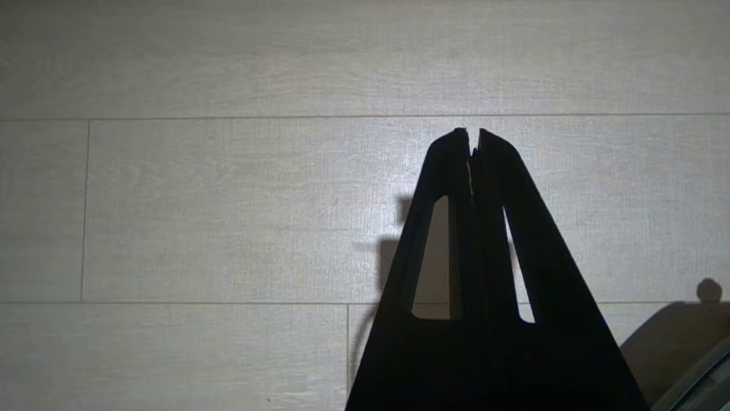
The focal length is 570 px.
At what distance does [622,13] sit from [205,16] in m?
0.453

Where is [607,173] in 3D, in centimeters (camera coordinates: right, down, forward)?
(25.4, -3.3, 57.6)

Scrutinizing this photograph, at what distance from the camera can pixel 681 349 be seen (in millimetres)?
560

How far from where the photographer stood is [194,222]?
2.056 ft

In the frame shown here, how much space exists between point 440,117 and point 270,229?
21.5cm

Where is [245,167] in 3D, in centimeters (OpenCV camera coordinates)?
(-12.5, -4.2, 62.2)

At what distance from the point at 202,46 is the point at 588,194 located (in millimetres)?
443

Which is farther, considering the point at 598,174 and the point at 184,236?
the point at 184,236

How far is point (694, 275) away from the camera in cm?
56.1

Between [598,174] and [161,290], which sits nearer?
[598,174]

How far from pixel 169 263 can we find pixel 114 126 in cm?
16.1

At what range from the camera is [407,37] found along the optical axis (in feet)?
1.989

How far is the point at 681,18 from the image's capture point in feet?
1.874

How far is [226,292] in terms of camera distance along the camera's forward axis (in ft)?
2.031

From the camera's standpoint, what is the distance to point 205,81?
0.632 meters

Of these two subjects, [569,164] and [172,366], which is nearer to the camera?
[569,164]

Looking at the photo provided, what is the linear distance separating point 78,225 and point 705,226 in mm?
663

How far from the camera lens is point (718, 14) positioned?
1.859 feet

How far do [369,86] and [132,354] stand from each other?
376 mm

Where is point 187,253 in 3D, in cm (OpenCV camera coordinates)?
(-18.5, 4.9, 62.6)

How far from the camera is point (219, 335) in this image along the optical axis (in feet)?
2.029
